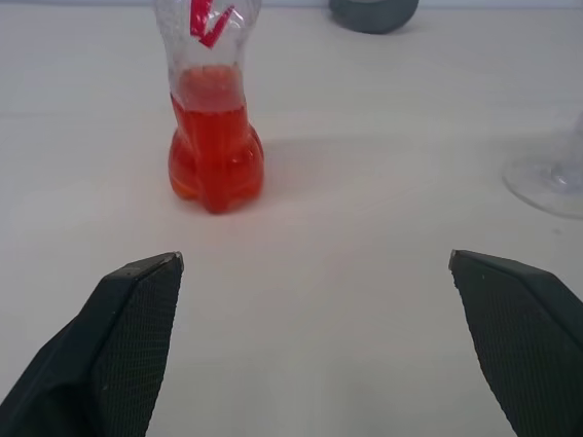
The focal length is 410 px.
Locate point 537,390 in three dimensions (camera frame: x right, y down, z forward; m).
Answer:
(0.042, 0.030, 0.069)

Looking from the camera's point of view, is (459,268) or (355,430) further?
(355,430)

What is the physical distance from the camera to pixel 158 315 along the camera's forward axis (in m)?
0.084

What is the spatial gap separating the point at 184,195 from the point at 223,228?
3.7cm

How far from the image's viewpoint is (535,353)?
6.9 cm

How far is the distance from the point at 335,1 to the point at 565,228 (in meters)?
0.426

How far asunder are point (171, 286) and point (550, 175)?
30.3 centimetres

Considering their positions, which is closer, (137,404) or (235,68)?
(137,404)

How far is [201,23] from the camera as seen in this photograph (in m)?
0.196

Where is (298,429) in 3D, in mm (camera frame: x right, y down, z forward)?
(3, 82, 154)

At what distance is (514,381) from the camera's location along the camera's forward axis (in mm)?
75

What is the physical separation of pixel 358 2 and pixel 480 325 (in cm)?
52.9

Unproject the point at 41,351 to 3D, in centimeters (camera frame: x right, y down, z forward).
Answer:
(-3.9, 2.1, 6.1)

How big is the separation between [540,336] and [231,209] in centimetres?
21.1

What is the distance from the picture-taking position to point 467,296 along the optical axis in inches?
3.80

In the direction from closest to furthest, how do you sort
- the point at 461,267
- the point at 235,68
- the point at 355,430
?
1. the point at 461,267
2. the point at 355,430
3. the point at 235,68

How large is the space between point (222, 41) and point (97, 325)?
17.8 centimetres

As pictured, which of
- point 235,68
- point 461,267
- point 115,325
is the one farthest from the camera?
point 235,68

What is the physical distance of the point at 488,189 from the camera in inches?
11.44

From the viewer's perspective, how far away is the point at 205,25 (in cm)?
19.7

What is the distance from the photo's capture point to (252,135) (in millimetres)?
256

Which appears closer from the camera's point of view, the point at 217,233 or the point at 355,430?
the point at 355,430

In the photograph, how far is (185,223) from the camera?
25.0 cm
